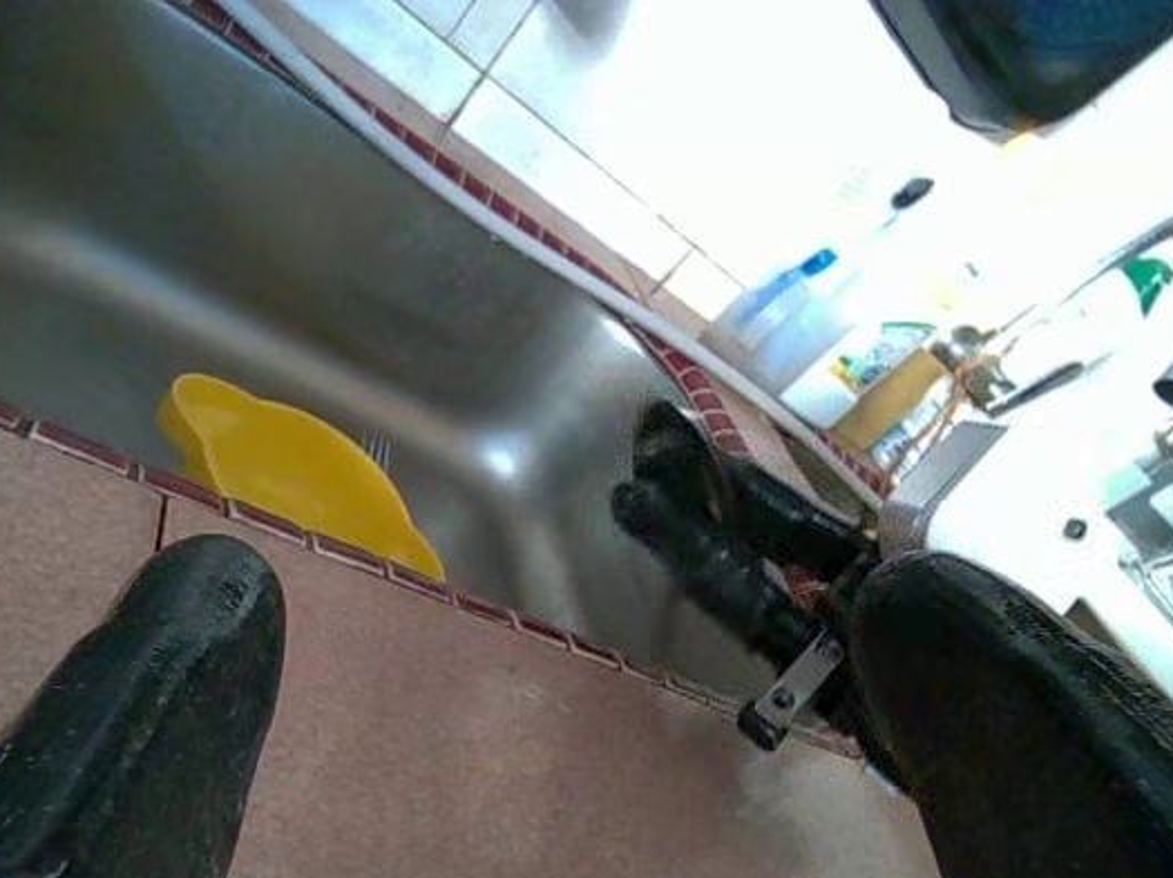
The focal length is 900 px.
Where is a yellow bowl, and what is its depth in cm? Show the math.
Position in the image: (293, 463)
Edges: (158, 415), (410, 515)
Apparent size = sqrt((410 - 158)^2 + (515 - 415)^2) = 271 px
Actual size ≈ 12.1 cm
Depth = focal length * actual size / apparent size = 900 * 12.1 / 271 = 40.2 cm
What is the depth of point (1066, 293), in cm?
68.4
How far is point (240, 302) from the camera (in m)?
0.477
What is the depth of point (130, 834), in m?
0.061
